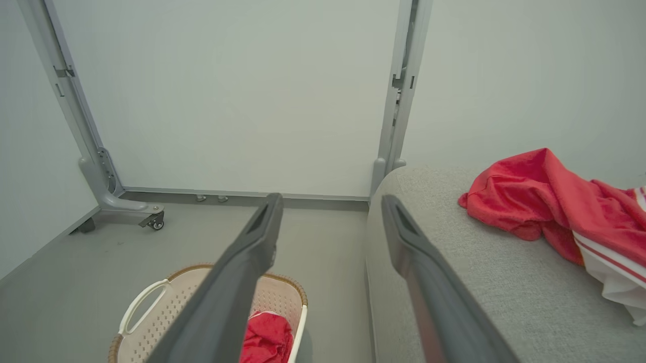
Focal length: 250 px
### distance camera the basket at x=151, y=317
From the lens, the basket at x=151, y=317 is about 443 millimetres away.

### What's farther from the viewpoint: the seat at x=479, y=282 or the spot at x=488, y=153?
Measured from the camera, the farther of the seat at x=479, y=282 and the spot at x=488, y=153 is the spot at x=488, y=153.

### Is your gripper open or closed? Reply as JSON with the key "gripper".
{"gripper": "open"}

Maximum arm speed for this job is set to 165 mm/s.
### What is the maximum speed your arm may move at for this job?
165 mm/s

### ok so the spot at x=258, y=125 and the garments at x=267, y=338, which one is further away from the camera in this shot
Checking the spot at x=258, y=125 against the garments at x=267, y=338, the farther from the camera turns out to be the spot at x=258, y=125.

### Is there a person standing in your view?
No, nobody is visible.

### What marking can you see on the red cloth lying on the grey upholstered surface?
It has white sections with a red stripe at one end.

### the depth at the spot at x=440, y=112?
The camera is separated from the spot at x=440, y=112 by 745 millimetres.

